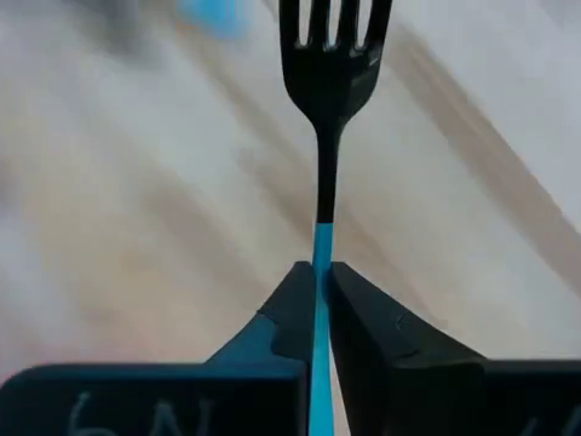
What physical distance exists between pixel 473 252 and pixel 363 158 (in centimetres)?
6.9

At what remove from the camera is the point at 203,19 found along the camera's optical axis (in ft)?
0.66

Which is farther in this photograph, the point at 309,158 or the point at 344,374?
the point at 309,158

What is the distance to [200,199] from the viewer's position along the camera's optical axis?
215 mm

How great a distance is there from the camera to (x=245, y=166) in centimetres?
20.7

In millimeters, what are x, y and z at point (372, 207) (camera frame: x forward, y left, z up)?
(195, -40, 5)

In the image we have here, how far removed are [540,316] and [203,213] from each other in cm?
17.5

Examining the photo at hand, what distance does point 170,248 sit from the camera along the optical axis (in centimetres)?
22.2

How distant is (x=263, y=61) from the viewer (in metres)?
0.20

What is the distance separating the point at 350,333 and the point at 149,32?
0.646 ft

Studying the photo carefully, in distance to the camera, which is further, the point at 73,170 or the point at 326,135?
the point at 73,170

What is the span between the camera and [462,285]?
19.0cm

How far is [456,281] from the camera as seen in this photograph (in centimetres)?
19.1

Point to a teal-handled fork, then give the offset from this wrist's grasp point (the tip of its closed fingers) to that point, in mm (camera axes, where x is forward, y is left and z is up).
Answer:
(327, 73), offset (-27, 3, 49)

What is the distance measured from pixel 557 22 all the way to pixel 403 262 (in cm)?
12.5

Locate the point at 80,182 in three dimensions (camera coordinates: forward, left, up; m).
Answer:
(0.230, 0.123, 0.021)

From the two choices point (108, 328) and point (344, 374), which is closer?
point (344, 374)

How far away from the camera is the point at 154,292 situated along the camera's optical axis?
0.23 meters
